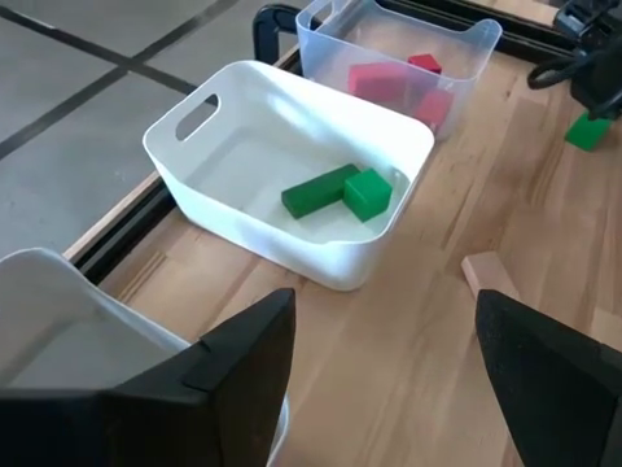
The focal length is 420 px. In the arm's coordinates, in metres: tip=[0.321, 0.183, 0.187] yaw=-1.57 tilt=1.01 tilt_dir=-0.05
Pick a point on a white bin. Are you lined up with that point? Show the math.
White bin: pixel (288, 155)
Spot straight below the gripper: (350, 460)
Error right in the image ~ -0.064 m
Error up in the image ~ 0.266 m
Image right, in the arm's axes = (cos(yaw), sin(yaw)) = (cos(-1.57), sin(-1.57)) = (0.001, -1.000)
Image up, in the arm's axes = (-sin(yaw), cos(yaw)) = (1.000, 0.001)
Move = error right * image right + error up * image up = -0.064 * (0.001, -1.000) + 0.266 * (1.000, 0.001) = (0.266, 0.064) m
Goal = tip + move = (0.321, 0.183) + (0.266, 0.064) = (0.587, 0.247) m
Distance to move = sqrt(0.266**2 + 0.064**2) = 0.274 m
Lined up (within 0.02 m)? 0.274 >= 0.02, so no
